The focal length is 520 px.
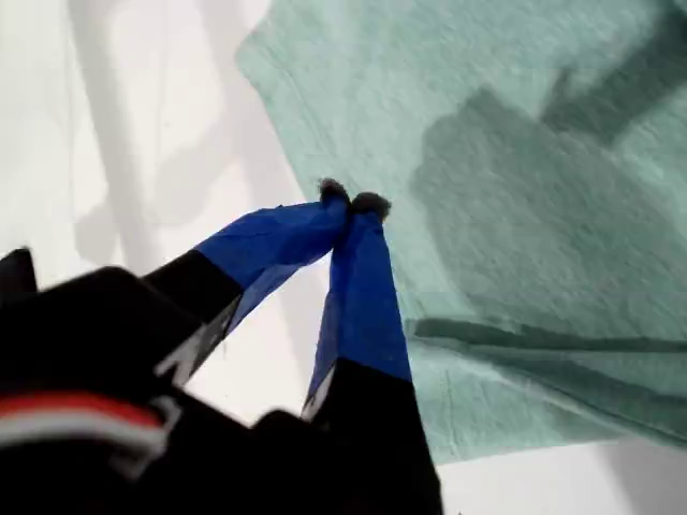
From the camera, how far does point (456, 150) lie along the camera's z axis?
197 millimetres

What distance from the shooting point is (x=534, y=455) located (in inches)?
7.35

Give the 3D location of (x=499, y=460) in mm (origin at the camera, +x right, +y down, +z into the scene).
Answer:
(59, 75, 196)

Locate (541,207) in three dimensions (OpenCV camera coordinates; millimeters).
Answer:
(68, -17, 179)

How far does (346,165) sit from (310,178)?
25 millimetres

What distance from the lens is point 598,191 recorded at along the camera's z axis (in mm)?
167

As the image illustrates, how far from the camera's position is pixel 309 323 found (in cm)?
26.8

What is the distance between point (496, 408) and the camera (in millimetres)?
194

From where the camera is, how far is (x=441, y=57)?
7.61 inches

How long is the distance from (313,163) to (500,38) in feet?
0.337

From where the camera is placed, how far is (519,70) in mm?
176

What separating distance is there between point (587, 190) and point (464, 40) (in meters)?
0.068

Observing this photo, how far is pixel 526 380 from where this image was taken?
181 mm

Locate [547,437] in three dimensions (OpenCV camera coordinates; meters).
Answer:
(0.071, 0.061, 0.181)

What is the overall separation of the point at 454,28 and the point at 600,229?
0.283ft

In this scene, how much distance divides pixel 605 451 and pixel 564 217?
0.250ft

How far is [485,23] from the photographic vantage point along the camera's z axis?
18.1 centimetres
